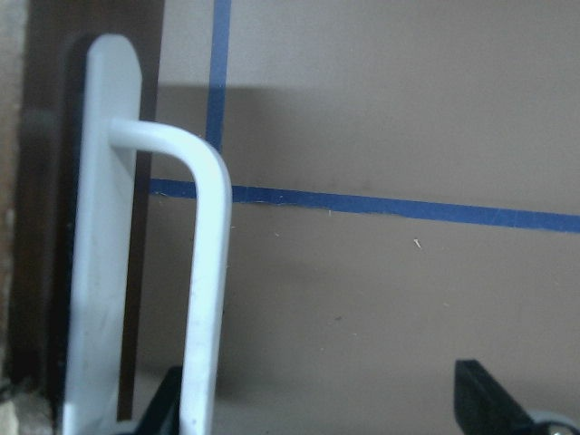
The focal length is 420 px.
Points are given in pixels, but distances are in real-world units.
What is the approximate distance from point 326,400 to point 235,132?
170 millimetres

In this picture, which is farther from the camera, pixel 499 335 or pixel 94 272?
pixel 499 335

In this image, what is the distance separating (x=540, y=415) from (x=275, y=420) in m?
0.155

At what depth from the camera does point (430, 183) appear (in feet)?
0.783

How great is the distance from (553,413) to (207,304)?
22.9cm

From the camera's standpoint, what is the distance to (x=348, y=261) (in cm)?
24.7

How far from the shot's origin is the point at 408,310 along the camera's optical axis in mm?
245

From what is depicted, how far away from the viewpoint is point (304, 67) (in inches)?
9.53

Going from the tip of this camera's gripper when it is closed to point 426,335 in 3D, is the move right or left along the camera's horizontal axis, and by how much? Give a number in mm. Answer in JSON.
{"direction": "right", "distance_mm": 66}

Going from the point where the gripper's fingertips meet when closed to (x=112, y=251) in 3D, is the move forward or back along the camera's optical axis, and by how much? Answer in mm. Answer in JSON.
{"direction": "back", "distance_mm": 31}

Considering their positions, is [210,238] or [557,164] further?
[557,164]

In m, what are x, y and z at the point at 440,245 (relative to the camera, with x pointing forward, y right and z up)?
(0.240, 0.084, -0.017)

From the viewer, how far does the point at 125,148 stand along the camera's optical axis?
0.425 ft

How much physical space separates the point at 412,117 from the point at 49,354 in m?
0.205

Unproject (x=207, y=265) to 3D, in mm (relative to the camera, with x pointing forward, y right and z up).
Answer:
(120, -25, -15)

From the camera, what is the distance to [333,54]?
0.240 metres

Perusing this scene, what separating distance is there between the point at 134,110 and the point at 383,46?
0.158m

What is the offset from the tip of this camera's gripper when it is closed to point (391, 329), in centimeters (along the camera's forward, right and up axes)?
(8.7, 4.6, -0.7)

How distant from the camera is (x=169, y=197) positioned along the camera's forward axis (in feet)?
0.839

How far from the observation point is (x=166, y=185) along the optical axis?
0.256 m

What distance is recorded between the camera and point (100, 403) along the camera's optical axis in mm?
131

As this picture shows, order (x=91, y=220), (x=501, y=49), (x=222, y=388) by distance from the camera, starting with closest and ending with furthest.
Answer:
(x=91, y=220) → (x=501, y=49) → (x=222, y=388)

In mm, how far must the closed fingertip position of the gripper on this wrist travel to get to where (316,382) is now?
102

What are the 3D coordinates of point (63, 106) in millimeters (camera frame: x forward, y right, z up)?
(114, -63, 30)

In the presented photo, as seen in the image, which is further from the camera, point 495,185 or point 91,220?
point 495,185

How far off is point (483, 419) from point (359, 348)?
0.129 m

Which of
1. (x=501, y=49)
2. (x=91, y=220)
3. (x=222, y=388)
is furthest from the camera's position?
(x=222, y=388)
